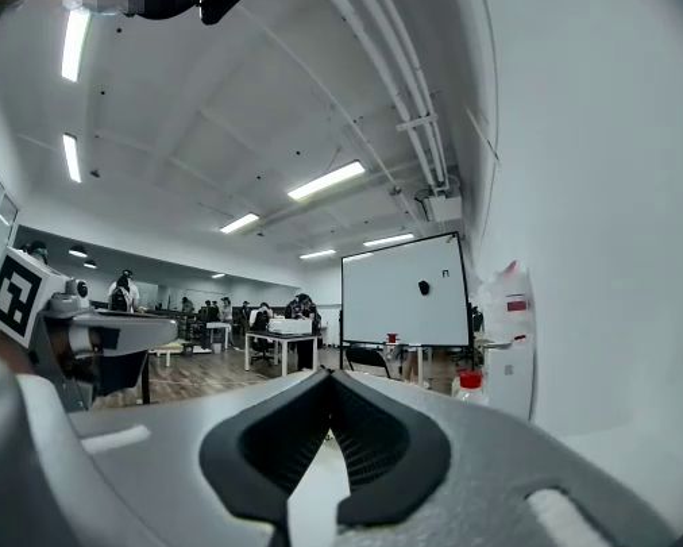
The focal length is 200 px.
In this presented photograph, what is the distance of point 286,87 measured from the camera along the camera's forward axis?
6.089 feet

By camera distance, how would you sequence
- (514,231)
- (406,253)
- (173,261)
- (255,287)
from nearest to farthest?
(514,231)
(406,253)
(173,261)
(255,287)

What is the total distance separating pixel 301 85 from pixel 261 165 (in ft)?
5.396

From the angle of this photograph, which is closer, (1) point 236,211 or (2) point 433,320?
(2) point 433,320

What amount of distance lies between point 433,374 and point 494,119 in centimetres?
354.2

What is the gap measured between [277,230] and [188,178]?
2625mm

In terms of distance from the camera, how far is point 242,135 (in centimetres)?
248.7

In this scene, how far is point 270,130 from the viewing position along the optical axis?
2473 mm

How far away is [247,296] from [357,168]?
497.3 centimetres

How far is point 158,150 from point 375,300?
13.797 feet

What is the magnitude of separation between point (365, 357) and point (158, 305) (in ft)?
18.967

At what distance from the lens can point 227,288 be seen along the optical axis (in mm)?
5476

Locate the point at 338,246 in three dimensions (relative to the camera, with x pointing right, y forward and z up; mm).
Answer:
(-93, 5701, 766)

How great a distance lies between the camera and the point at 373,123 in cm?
240.7

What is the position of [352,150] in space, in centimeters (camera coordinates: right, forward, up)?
(19.6, 290.6, 193.1)

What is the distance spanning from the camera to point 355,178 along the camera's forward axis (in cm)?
350.0

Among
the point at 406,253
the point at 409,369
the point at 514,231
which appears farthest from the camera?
the point at 409,369

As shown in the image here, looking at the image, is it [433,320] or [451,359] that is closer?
[433,320]

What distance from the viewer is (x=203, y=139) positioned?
2.432 meters

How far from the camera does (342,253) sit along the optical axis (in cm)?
572.7

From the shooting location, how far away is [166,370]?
2550 millimetres

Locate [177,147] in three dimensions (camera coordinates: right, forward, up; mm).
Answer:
(-2704, 2451, 2097)

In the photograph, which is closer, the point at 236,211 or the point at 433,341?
the point at 433,341
